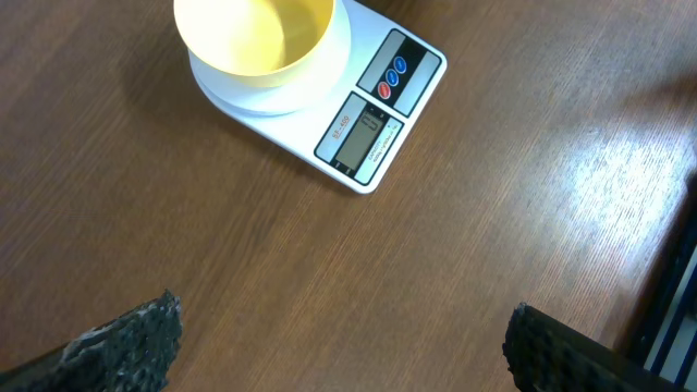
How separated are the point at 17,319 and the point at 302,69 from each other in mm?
324

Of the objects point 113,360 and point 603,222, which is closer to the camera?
point 113,360

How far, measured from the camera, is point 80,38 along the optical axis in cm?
34.6

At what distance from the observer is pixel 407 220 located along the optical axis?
31.8 cm

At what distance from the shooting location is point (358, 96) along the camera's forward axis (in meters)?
0.314

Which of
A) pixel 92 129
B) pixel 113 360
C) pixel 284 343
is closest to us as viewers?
pixel 113 360

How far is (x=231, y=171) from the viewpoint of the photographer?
12.78 inches

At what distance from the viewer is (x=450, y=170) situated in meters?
0.326

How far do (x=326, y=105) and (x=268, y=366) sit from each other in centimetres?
22.9

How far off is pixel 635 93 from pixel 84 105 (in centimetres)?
53.2

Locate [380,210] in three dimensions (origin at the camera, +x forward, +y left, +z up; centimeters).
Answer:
(31.9, -2.9, -1.3)

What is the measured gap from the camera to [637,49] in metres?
0.347

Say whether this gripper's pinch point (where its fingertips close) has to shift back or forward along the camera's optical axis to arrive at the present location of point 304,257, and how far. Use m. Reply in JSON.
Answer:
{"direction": "forward", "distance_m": 0.217}

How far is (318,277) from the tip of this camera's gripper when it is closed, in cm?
21.9

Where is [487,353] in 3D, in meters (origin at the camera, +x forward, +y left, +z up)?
(0.301, -0.119, -0.134)

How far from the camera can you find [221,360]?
29.8 centimetres

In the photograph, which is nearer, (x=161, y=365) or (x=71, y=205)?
(x=161, y=365)

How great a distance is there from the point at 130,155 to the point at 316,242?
0.192m

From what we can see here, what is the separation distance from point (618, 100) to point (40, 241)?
55.3 cm

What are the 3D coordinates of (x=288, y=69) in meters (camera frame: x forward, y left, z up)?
(0.252, 0.043, 0.091)

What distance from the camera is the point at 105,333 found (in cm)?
7.1

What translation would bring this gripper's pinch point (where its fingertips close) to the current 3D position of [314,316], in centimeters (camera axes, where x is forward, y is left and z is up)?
(20.9, 2.9, -6.9)

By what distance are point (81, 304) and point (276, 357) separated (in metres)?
0.177

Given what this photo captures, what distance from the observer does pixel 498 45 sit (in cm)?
34.6

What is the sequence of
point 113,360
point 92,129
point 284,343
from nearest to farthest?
point 113,360
point 284,343
point 92,129

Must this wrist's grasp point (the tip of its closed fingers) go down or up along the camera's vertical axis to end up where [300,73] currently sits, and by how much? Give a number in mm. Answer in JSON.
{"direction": "up", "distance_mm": 134}

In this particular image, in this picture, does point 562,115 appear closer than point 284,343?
No
